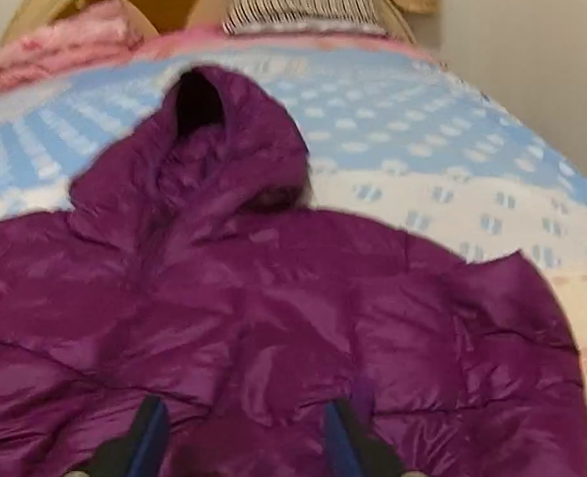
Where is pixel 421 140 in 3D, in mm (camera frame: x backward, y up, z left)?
(-449, 121, -155)

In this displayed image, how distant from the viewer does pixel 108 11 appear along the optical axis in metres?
1.188

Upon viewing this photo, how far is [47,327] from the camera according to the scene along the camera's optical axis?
0.615 feet

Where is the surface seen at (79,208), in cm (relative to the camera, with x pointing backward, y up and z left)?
(-28.2, 2.9, 16.9)

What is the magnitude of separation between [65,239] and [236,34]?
1.091 meters

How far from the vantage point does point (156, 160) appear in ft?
1.144

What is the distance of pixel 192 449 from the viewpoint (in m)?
0.142

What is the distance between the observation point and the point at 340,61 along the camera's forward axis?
0.800m

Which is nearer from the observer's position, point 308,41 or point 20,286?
point 20,286

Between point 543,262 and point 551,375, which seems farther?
point 543,262

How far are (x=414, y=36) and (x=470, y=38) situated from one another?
25.6 cm

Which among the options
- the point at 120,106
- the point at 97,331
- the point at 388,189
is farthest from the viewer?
the point at 120,106

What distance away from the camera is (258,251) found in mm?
252

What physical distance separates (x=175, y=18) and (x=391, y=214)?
143.5cm

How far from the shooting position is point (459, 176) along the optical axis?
0.380m

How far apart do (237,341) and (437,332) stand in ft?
0.344

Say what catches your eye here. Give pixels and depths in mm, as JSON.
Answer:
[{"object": "slick purple jacket", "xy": [189, 332], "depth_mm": 199}, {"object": "striped pillow", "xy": [298, 0], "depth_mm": 1148}, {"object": "folded pink blanket", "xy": [48, 56], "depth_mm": 971}]

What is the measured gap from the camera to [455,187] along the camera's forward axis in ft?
1.182
